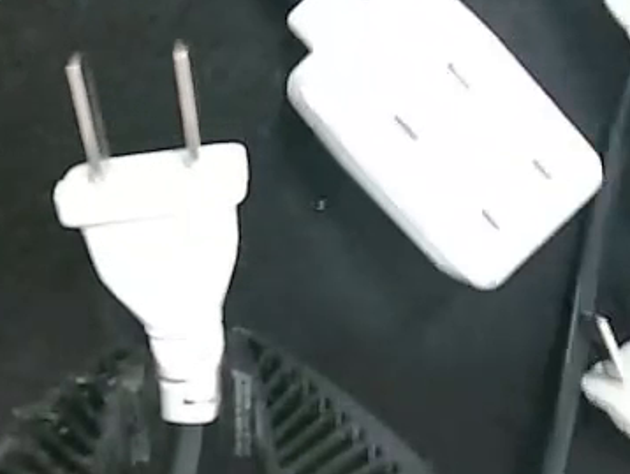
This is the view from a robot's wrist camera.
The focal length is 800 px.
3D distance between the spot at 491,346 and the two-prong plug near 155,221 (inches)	3.4
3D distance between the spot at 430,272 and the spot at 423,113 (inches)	1.5
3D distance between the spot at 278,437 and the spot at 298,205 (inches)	2.2
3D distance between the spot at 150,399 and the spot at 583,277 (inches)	3.6
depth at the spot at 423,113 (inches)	5.1
